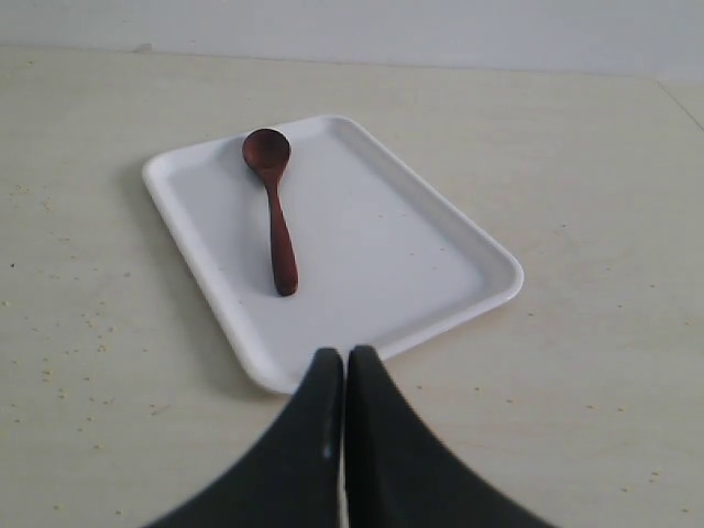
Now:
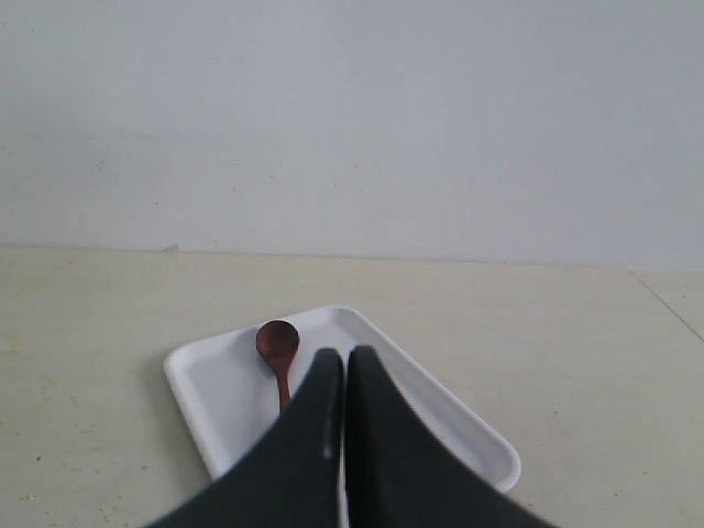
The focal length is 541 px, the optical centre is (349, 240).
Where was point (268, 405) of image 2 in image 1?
[259, 215]
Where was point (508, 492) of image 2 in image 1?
[508, 302]
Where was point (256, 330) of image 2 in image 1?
[242, 139]
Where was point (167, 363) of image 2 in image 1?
[146, 172]
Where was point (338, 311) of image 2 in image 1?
[333, 121]
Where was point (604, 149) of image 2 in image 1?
out of view
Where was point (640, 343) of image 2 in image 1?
[661, 158]
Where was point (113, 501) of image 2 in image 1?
[96, 306]
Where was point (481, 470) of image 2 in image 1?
[481, 281]
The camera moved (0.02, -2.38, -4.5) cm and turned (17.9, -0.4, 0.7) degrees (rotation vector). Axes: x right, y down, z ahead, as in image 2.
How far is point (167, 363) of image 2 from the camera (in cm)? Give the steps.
Same point in image 1: (146, 172)
Lens distortion: small
Corrected for the turn = (146, 172) rotated by (-17.9, 0.4, -0.7) degrees = (148, 345)
Parallax in x = 148 - 167 = -19 px
Pixels from centre = 148 - 349 = -201 px
Depth = (focal length * move right - pixels from centre * move ahead) / parallax = (541 * 0.02 - (-201) * (-4.5)) / (-19) = (10.82 - 904.5) / (-19) = -893.68 / (-19) = 47.0 cm
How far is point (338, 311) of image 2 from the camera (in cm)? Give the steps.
Same point in image 1: (333, 121)
Lens distortion: small
Corrected for the turn = (333, 121) rotated by (-17.9, 0.4, -0.7) degrees = (337, 292)
Parallax in y = 292 - 311 = -19 px
Pixels from centre = 292 - 240 = 52 px
Depth = (focal length * move down - pixels from centre * move ahead) / parallax = (541 * (-2.38) - 52 * (-4.5)) / (-19) = (-1287.58 - (-234)) / (-19) = -1053.58 / (-19) = 55.5 cm
